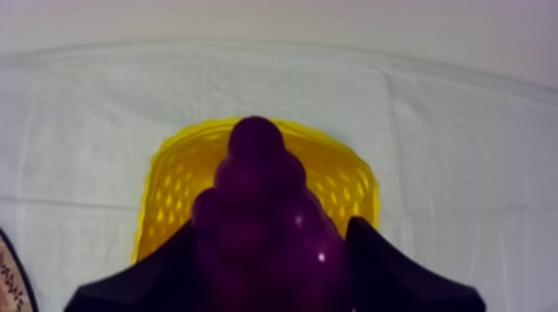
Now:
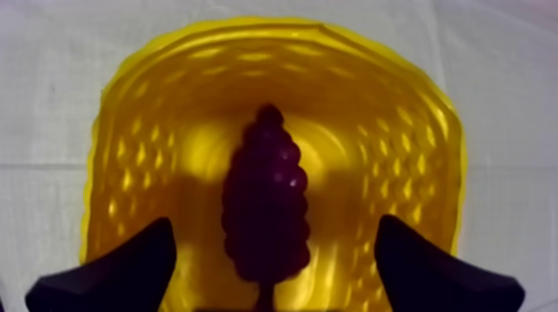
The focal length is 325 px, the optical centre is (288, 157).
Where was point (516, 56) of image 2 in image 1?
[461, 118]
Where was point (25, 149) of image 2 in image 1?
[71, 191]
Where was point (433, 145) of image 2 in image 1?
[362, 195]
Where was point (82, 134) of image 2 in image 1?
[120, 183]
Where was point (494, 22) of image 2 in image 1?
[442, 92]
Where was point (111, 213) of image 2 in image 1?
[152, 235]
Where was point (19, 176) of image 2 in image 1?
[65, 211]
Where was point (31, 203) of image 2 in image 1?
[75, 232]
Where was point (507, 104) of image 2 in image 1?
[451, 160]
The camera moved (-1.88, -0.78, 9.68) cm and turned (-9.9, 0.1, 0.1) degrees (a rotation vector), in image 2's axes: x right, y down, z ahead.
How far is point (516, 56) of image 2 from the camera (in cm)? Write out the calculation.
In image 1: (461, 118)
Lens distortion: too large to triangulate
Depth ~ 28.3 cm
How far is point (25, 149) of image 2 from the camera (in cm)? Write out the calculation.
In image 1: (71, 191)
Lens distortion: too large to triangulate
Depth ~ 21.3 cm
